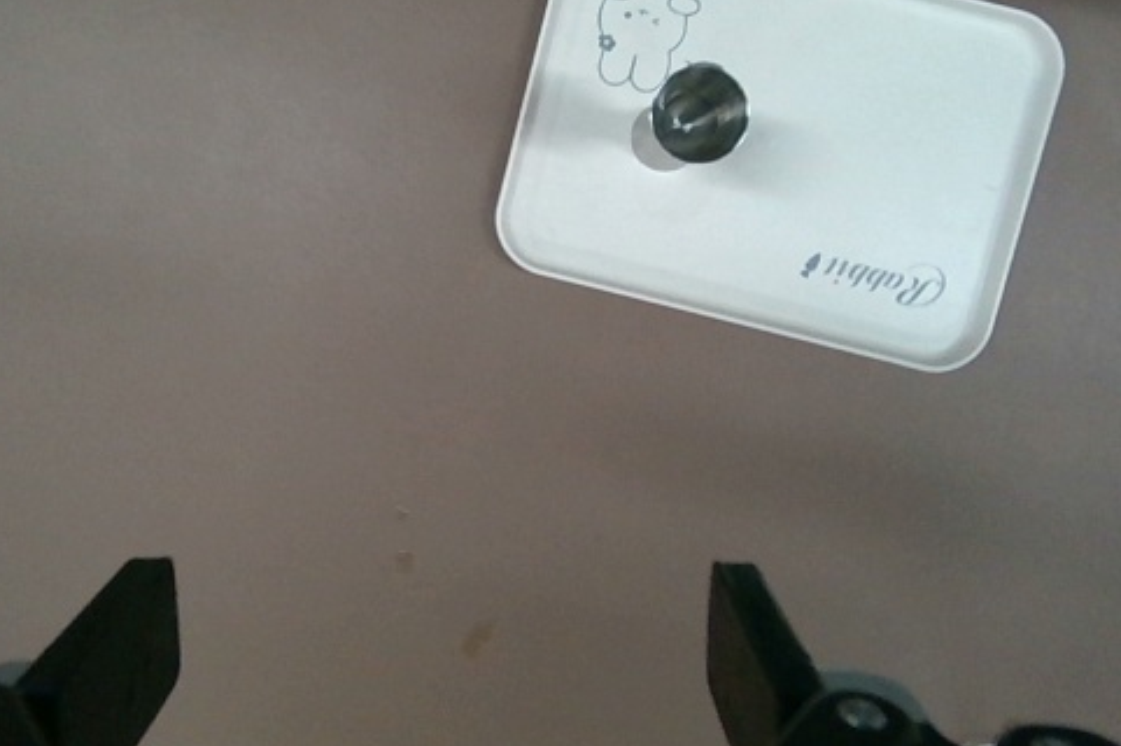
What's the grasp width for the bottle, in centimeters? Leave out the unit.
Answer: 4.5
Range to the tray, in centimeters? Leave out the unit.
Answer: 54.4
